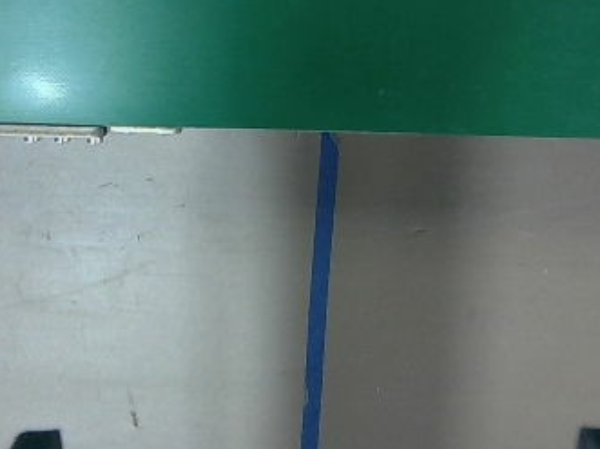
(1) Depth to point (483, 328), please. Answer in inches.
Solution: 19.2 inches.
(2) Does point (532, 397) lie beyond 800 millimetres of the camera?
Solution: No.
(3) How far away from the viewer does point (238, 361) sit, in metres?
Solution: 0.487 metres.
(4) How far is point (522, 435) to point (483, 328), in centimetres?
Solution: 7.3 centimetres.
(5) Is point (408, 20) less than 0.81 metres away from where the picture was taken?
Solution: Yes.
